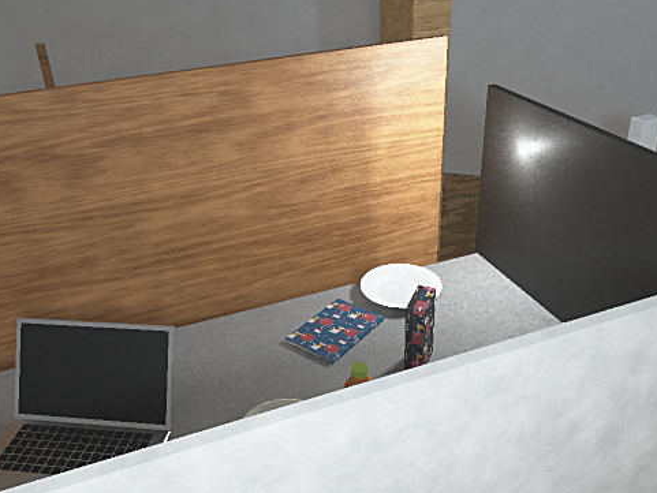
Looking at this photo, what's the depth of the laptop seen at column 79, row 400 in m? 1.27 m
Looking at this photo, what's the depth of the box seen at column 420, row 327 in m? 1.30 m
Looking at this photo, what's the depth of the surface at column 47, row 112 in m? 1.45 m
Looking at this photo, what's the depth of the book seen at column 335, row 331 in m? 1.49 m
